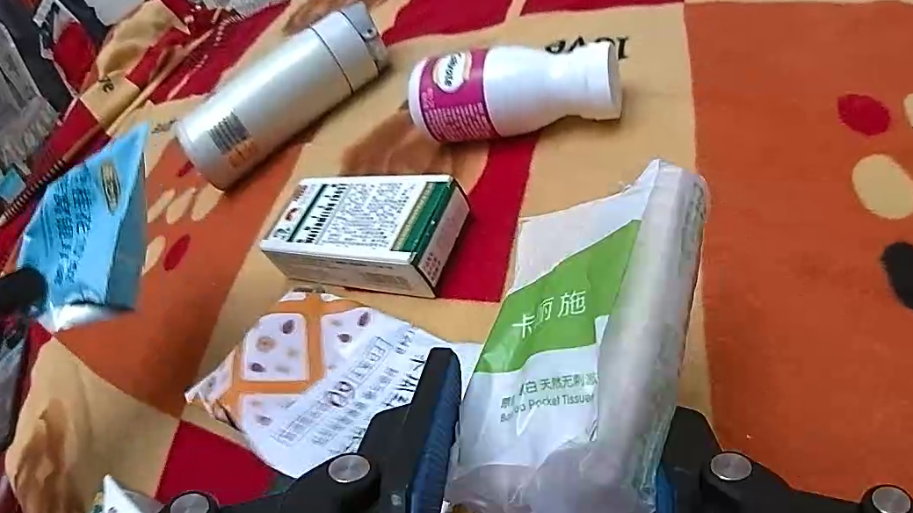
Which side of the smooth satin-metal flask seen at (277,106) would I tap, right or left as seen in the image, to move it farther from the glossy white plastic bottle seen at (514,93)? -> right
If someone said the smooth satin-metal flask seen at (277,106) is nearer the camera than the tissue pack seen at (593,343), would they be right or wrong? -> wrong
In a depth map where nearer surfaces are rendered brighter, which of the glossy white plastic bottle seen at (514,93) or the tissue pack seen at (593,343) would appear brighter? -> the tissue pack
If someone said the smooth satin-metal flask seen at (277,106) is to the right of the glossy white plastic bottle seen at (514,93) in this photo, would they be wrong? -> yes
